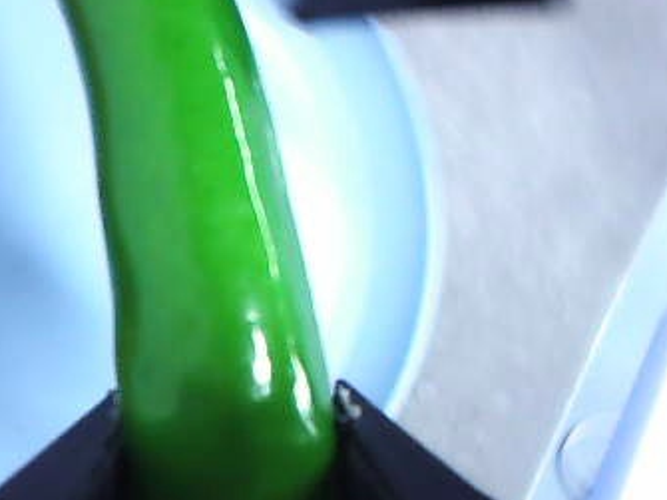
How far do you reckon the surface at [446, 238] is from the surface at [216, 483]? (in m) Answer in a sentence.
Measured point to point, the surface at [446, 238] and the surface at [216, 483] are 0.318 m apart.
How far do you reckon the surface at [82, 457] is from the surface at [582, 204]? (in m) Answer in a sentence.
Measured point to point, the surface at [82, 457] and the surface at [582, 204] are 0.387 m apart.
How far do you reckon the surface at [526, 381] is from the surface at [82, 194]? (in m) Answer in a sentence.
Measured point to point, the surface at [526, 381] and the surface at [82, 194] are 0.210 m apart.
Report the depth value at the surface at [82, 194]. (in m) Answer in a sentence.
From the viewpoint of this photo, the surface at [82, 194] is 0.331 m away.
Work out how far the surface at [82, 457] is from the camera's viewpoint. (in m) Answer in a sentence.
The surface at [82, 457] appears at a camera distance of 0.110 m.
